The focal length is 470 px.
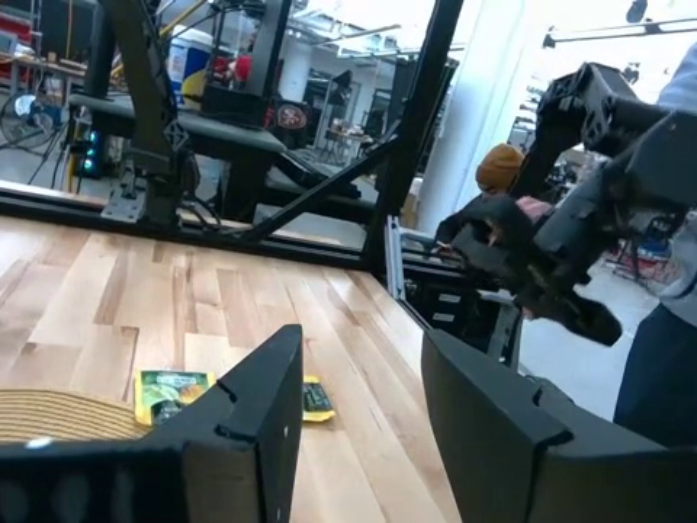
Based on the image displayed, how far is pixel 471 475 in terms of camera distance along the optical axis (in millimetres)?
81

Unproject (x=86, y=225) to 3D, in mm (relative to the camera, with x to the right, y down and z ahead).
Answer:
(-383, -52, 665)

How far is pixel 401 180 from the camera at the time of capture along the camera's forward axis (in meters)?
0.818

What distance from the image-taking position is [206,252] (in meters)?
0.710

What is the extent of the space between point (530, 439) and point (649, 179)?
321 mm

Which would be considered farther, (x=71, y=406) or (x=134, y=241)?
(x=134, y=241)

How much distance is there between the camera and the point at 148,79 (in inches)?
23.62

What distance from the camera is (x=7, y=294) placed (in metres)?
0.454

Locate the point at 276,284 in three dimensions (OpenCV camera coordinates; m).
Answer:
(-0.104, 0.033, 0.672)

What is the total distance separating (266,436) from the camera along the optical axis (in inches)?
2.50

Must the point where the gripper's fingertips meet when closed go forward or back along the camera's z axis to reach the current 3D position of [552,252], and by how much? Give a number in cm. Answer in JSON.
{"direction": "forward", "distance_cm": 27.0}

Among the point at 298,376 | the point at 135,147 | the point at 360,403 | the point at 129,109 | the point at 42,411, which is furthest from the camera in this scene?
the point at 129,109

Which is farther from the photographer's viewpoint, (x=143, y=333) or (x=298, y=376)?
(x=143, y=333)

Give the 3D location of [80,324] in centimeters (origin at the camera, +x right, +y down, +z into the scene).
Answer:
(-26.3, 6.2, 44.5)

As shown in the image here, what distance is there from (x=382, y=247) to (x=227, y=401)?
77.9 cm

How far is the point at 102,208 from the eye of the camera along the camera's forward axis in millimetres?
715

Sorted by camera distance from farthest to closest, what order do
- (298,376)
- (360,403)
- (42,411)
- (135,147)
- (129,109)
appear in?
1. (129,109)
2. (135,147)
3. (360,403)
4. (42,411)
5. (298,376)

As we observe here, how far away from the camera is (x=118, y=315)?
47.8 centimetres

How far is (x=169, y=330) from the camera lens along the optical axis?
483mm

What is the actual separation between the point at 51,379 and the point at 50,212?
14.79 inches

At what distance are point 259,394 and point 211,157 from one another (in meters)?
1.043

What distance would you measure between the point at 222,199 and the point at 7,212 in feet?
1.651

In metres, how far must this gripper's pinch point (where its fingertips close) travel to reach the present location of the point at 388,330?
0.533

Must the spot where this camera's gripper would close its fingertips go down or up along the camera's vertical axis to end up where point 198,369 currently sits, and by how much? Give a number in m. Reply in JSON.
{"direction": "down", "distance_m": 0.082}

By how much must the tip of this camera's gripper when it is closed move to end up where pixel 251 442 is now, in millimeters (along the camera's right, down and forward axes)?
(-17, 2, -52)

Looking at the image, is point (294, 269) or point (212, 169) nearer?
point (294, 269)

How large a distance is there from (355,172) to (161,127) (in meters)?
0.314
